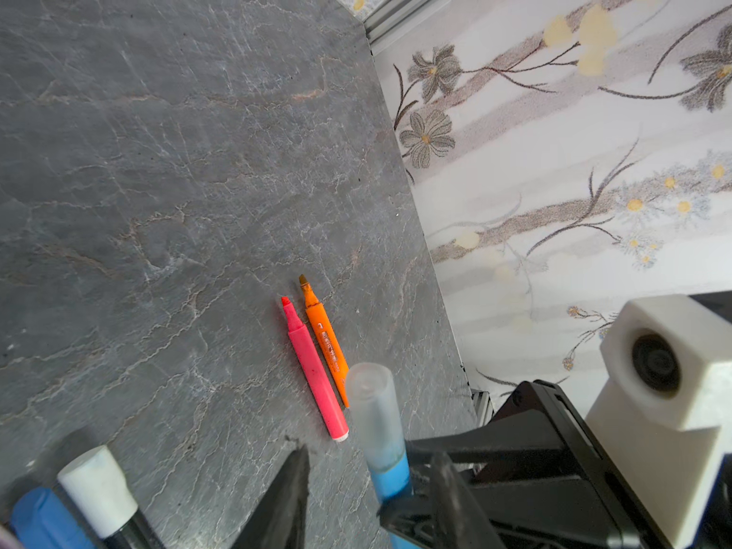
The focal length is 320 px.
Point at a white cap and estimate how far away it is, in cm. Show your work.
Position in the image: (91, 478)
Endpoints: (78, 457), (125, 523)
Apparent size = √((125 - 78)² + (523 - 457)²) = 81 px
True size ≈ 3.2 cm
Distance from the camera = focal length · true size / apparent size = 320 · 3.2 / 81 = 12.6 cm
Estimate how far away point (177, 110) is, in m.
0.21
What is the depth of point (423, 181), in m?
0.64
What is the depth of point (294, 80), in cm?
33.1
